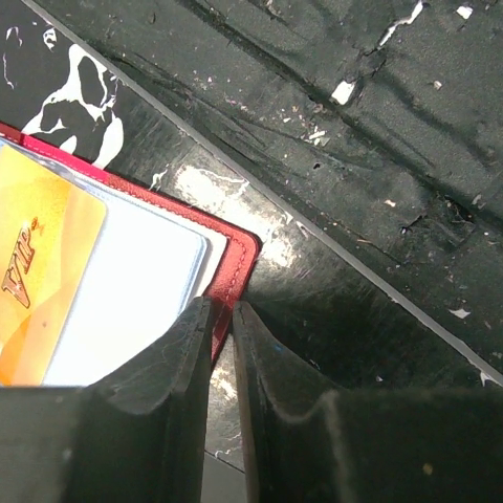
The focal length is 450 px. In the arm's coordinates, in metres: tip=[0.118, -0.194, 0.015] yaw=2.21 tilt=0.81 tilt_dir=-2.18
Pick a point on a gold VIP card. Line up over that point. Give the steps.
Gold VIP card: at (28, 278)
Where the gripper would land: (221, 309)
Gap right in the picture: about -0.074 m
Gap up in the picture: about 0.008 m
Picture right, in the arm's axes = (cos(yaw), sin(yaw)) = (cos(2.21), sin(2.21)) = (-0.597, 0.803)
Picture up, in the arm's axes = (-sin(yaw), cos(yaw)) = (-0.803, -0.597)
Move = gap right * picture right + gap up * picture up = -0.074 * (-0.597, 0.803) + 0.008 * (-0.803, -0.597) = (0.038, -0.064) m
Goal = tip + move = (0.118, -0.194) + (0.038, -0.064) = (0.156, -0.258) m
Length of the move = sqrt(0.038^2 + (-0.064)^2) = 0.074 m
Lined up to begin with (within 0.02 m)? 0.074 >= 0.02, so no
